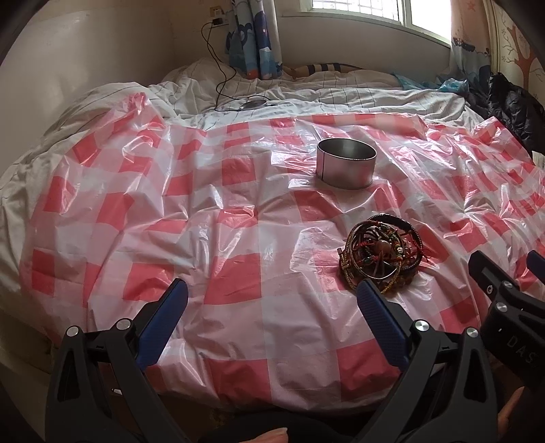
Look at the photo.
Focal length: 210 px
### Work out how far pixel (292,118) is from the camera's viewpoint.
around 50.6 centimeters

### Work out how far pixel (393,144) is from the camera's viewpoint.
around 38.4 centimeters

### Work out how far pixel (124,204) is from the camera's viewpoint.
around 24.6 centimeters

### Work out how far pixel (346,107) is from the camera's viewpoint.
around 64.4 centimeters

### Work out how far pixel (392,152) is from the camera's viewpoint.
around 36.1 centimeters

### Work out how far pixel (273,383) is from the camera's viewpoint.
around 13.1 centimeters

